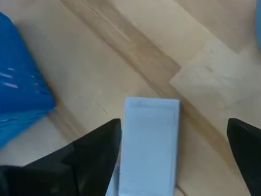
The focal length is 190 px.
The left-right offset of the pale white-blue rectangular block located at <150, 143> with respect to the end effector is 1.5cm left.
In the wrist camera image, pointing straight at the pale white-blue rectangular block located at <150, 143> requires the gripper to move down.
